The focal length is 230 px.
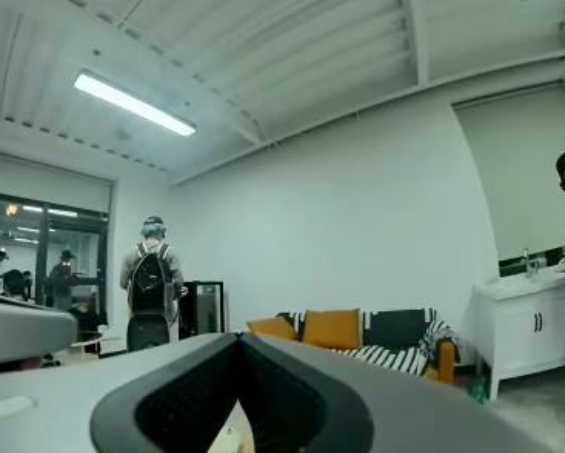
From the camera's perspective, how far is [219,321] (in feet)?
9.106

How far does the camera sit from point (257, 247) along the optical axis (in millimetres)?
2814

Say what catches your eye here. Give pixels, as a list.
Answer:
- white cabinet [538, 327]

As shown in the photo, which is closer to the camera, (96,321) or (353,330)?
(353,330)

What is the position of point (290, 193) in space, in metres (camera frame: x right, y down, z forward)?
(0.094, -0.384, 2.701)

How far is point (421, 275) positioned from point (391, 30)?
208.9 centimetres

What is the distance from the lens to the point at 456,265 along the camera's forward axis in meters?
1.840

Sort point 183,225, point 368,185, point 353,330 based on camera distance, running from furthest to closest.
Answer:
point 183,225 → point 368,185 → point 353,330

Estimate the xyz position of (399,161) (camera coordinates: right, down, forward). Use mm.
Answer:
(1155, -626, 2173)

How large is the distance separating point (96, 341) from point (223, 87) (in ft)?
9.732

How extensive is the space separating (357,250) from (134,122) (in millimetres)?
2858

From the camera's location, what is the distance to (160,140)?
2.723 meters

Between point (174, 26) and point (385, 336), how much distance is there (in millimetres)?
3039

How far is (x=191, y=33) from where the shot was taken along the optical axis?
1368mm

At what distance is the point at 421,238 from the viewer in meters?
2.018

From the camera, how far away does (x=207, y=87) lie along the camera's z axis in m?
1.962

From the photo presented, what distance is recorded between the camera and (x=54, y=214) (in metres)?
2.196

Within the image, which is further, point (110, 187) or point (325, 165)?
point (110, 187)
